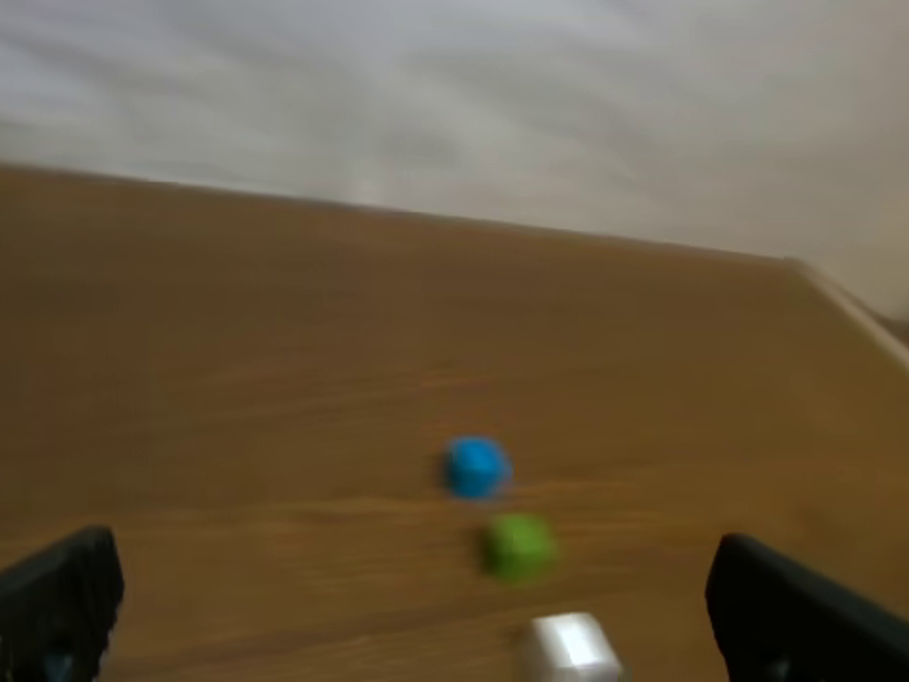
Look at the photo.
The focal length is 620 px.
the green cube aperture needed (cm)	3.7
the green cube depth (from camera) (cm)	34.0
